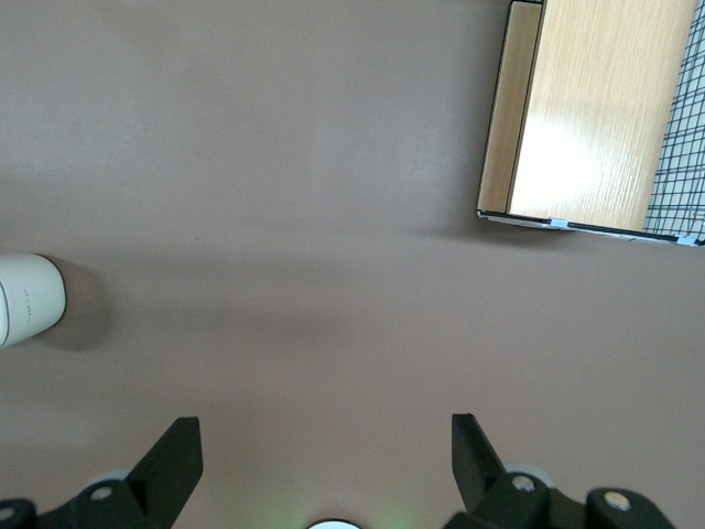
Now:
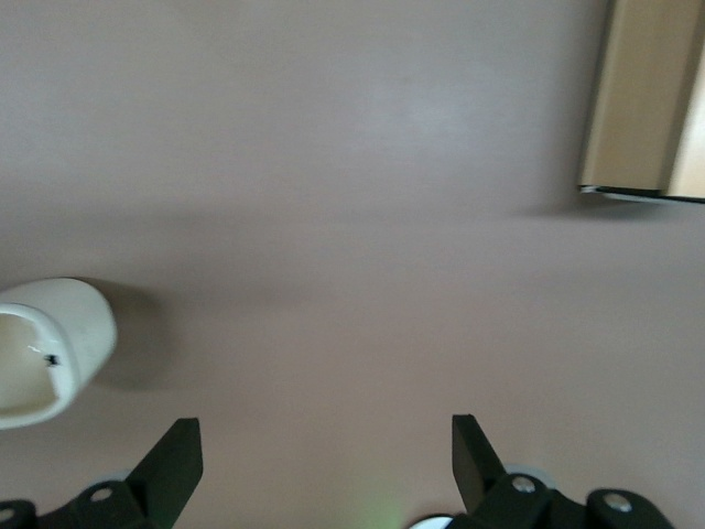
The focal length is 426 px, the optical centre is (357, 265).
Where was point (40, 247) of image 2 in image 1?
[16, 227]
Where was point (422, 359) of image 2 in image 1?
[325, 360]
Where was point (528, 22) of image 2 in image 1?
[424, 63]
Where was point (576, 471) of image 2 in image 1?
hidden
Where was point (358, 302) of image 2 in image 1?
[267, 299]
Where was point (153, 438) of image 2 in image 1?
[88, 401]
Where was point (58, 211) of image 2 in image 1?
[33, 199]
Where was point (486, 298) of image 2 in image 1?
[386, 308]
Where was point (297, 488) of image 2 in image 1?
[207, 469]
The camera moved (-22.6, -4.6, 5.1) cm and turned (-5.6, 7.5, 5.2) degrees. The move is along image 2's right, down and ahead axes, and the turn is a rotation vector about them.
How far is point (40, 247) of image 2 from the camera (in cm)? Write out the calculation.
Same point in image 1: (16, 227)
Lens distortion: small
With the camera's turn undone = (16, 227) rotated by (5.6, -7.5, -5.2) degrees = (-96, 215)
Disparity in x = -96 - 40 = -136 px
Pixels from centre = -96 - 357 = -453 px
Depth = (focal length * move right - pixels from centre * move ahead) / disparity = (426 * (-22.6) - (-453) * 5.1) / (-136) = (-9627.6 - (-2310.3)) / (-136) = -7317.3 / (-136) = 53.8 cm
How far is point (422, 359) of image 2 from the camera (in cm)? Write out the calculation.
Same point in image 1: (325, 360)
Lens distortion: small
With the camera's turn undone = (325, 360) rotated by (5.6, -7.5, -5.2) degrees = (276, 323)
Disparity in x = 276 - 422 = -146 px
Pixels from centre = 276 - 357 = -81 px
Depth = (focal length * move right - pixels from centre * move ahead) / disparity = (426 * (-22.6) - (-81) * 5.1) / (-146) = (-9627.6 - (-413.1)) / (-146) = -9214.5 / (-146) = 63.1 cm
